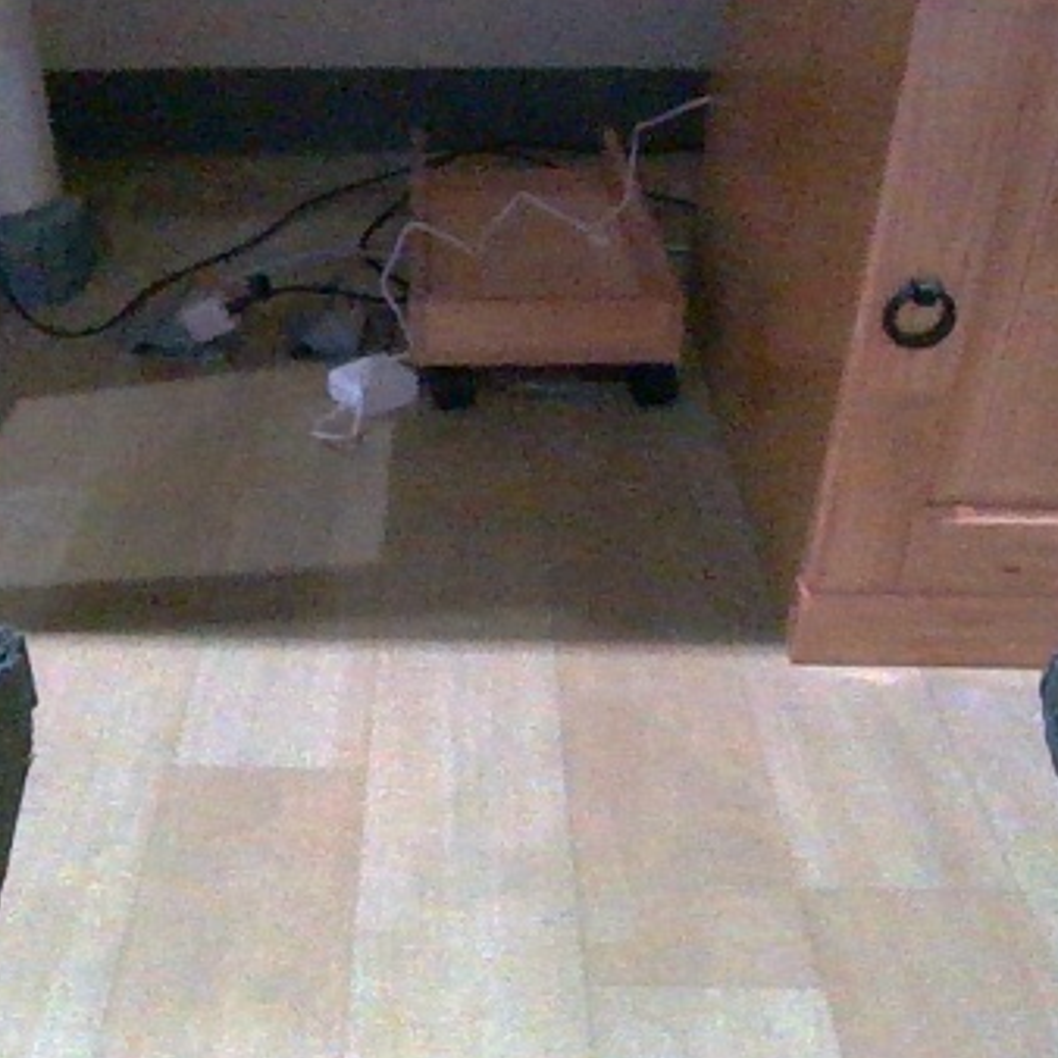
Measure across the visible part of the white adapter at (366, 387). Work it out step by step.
Physical size: about 8.2 cm
Opposite edges: (331, 398), (415, 372)
Size in pixels = sqrt((415 - 331)^2 + (398 - 372)^2) = 88 px
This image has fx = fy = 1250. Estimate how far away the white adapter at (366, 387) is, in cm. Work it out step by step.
Distance from the camera = focal length * physical size / size in pixels = 1250 * 8.2 / 88 = 116.5 cm
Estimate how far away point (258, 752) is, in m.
0.819
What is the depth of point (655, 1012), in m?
0.660
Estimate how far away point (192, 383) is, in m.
1.212
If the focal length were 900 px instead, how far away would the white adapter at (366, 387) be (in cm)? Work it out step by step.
Distance from the camera = focal length * physical size / size in pixels = 900 * 8.2 / 88 = 83.9 cm
